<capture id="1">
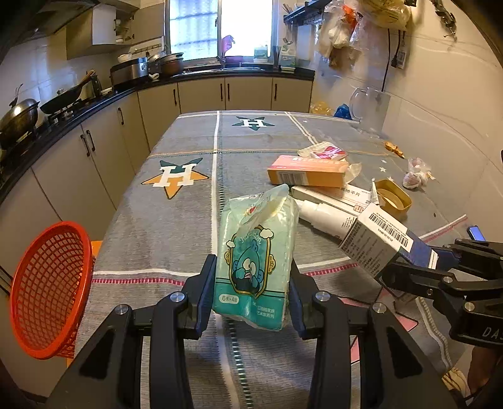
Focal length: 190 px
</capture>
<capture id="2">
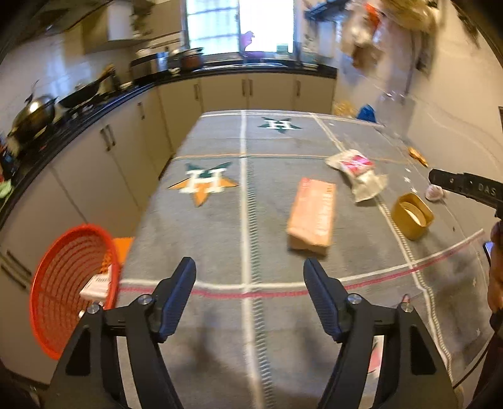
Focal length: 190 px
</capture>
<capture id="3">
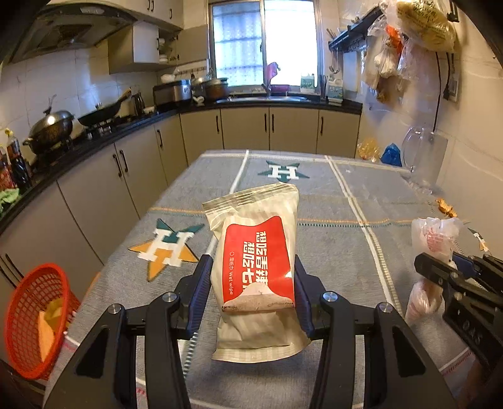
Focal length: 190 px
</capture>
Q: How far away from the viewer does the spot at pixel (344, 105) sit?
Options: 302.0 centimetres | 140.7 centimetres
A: 140.7 centimetres
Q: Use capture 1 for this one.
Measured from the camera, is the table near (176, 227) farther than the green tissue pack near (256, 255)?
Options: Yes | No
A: Yes
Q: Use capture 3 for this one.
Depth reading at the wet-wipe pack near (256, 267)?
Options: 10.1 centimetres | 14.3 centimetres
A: 10.1 centimetres
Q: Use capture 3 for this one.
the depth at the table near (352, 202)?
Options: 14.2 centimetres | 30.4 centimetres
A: 30.4 centimetres
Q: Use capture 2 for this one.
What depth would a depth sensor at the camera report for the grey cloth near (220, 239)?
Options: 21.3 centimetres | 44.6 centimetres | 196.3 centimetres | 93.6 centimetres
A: 21.3 centimetres
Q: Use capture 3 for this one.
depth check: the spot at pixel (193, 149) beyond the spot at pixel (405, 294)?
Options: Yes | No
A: Yes
